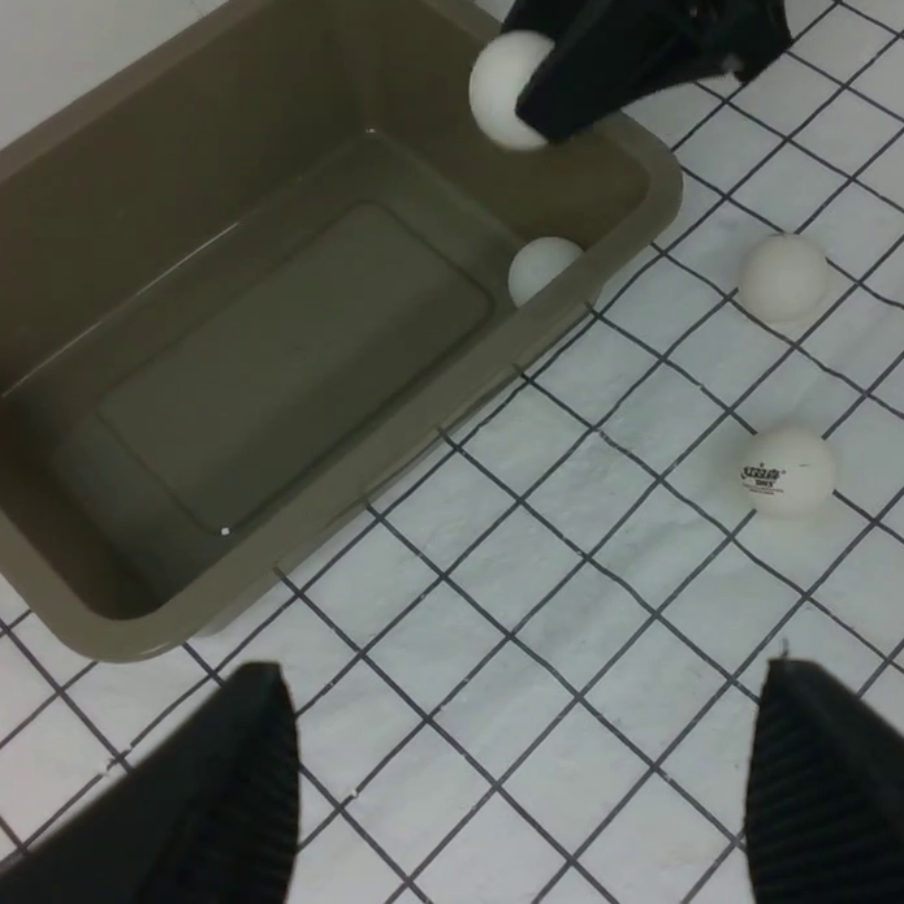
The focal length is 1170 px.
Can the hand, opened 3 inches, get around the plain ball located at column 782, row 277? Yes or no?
yes

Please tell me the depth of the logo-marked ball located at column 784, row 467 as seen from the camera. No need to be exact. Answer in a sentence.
I'd estimate 19 inches.

